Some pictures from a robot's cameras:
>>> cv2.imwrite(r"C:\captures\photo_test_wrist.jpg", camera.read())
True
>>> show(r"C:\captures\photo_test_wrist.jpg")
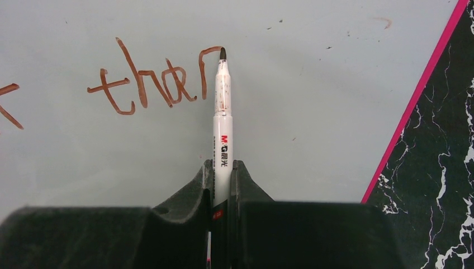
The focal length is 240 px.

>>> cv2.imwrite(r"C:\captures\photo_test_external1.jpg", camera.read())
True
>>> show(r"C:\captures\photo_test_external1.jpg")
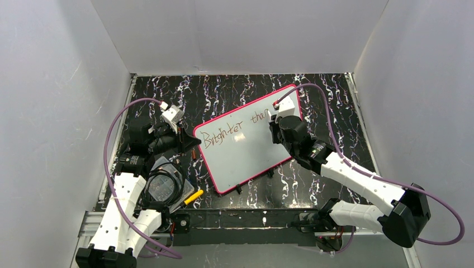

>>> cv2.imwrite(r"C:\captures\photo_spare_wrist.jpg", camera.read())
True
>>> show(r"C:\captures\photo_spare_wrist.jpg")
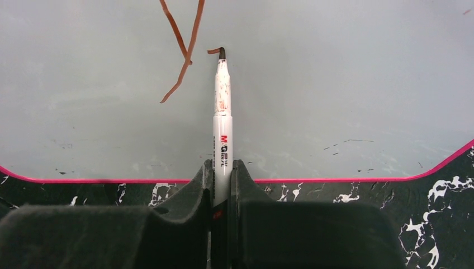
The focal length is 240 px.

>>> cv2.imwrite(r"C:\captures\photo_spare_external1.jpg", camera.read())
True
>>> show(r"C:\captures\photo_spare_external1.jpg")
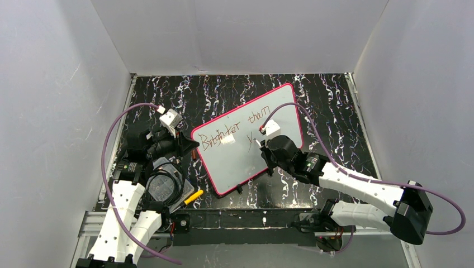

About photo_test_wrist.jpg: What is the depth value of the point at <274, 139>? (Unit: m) 0.19 meters from the camera.
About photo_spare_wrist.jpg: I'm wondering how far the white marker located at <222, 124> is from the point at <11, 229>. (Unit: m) About 0.09 meters, straight-line.
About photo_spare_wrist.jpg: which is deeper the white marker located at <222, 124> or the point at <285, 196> The more distant is the point at <285, 196>.
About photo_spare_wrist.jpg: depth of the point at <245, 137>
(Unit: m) Looks like 0.19 meters.
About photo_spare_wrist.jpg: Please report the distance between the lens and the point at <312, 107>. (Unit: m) The depth is 0.16 meters.
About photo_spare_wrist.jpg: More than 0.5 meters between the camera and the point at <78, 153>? No.
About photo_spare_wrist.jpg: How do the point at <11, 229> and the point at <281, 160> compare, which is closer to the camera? The point at <11, 229> sits closer.
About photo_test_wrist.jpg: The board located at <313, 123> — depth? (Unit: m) Maybe 0.19 meters.
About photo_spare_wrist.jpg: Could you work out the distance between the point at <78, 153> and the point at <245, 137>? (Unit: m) It comes to 0.14 meters.
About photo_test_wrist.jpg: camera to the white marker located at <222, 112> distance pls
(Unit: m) Estimated at 0.12 meters.
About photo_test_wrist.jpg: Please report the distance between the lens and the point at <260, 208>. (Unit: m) Looks like 0.03 meters.
